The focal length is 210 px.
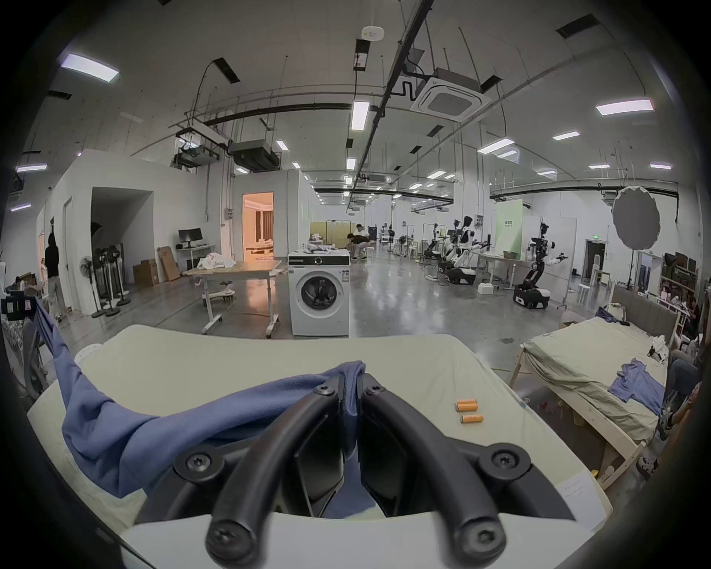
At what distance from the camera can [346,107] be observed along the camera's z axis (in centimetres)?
325.3

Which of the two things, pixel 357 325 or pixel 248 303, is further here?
pixel 248 303

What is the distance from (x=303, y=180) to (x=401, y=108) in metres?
4.028

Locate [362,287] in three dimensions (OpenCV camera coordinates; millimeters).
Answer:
(129, 47, 4019)

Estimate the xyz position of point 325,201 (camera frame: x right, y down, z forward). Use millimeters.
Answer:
(-1185, -3227, 7683)

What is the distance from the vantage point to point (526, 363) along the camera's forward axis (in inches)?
42.22

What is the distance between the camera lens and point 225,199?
17.918 ft

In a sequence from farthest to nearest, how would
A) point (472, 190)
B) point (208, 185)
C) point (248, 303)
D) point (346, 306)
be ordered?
point (472, 190), point (208, 185), point (248, 303), point (346, 306)

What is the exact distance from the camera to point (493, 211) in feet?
18.968

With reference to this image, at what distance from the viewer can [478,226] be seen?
19.709 feet

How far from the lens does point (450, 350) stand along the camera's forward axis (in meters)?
0.871

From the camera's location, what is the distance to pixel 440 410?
54.1 centimetres

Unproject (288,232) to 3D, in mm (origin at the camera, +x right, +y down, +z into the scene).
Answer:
(-2178, -1697, 6421)

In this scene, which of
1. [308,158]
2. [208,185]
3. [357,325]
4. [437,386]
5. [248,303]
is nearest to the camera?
[437,386]

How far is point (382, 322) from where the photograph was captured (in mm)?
2517

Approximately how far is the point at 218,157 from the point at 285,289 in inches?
193.87

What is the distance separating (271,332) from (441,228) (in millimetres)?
7128

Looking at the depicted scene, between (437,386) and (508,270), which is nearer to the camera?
(437,386)

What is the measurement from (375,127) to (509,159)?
249.63 inches

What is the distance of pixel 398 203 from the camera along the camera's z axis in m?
7.458

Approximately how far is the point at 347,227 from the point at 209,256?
5.917m

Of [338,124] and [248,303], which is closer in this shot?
[248,303]

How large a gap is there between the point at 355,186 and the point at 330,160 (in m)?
1.752
